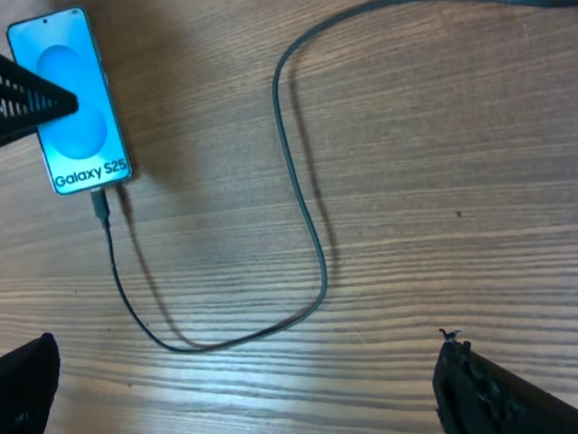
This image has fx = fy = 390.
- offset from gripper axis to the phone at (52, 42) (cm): 16.2 to the left / 6.8 up
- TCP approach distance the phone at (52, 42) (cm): 27.6
